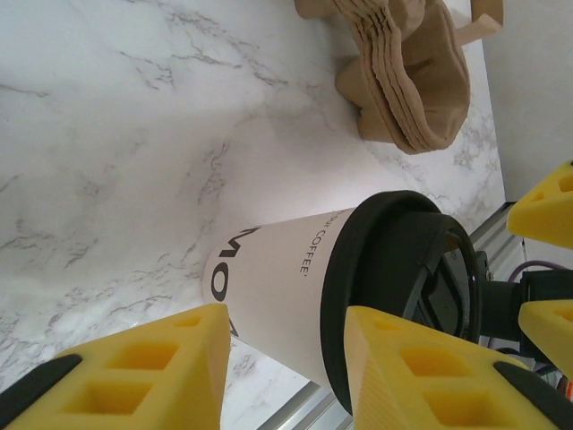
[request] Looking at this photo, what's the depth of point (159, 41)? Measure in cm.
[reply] ~18.6 cm
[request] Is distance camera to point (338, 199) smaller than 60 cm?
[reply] yes
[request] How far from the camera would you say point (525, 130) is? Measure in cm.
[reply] ~57.8 cm
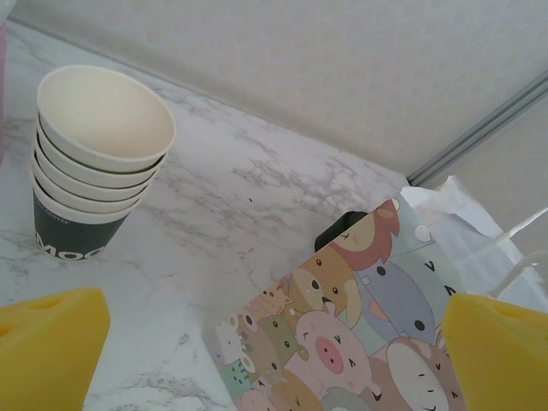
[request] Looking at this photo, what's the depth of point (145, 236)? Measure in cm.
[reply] ~38.7 cm
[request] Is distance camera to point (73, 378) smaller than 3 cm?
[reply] no
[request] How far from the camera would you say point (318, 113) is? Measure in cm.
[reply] ~72.1 cm
